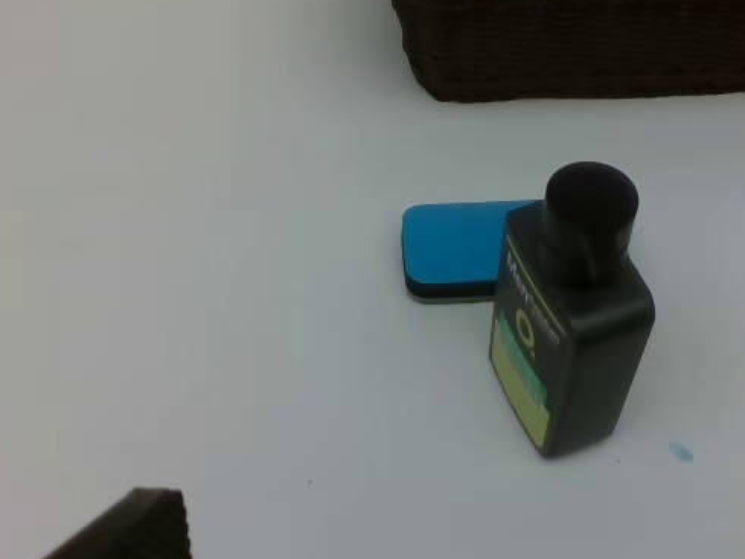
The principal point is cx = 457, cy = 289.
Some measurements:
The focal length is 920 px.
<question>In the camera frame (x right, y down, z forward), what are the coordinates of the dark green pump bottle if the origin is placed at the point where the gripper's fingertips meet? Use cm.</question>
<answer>3.7, -2.4, 20.1</answer>
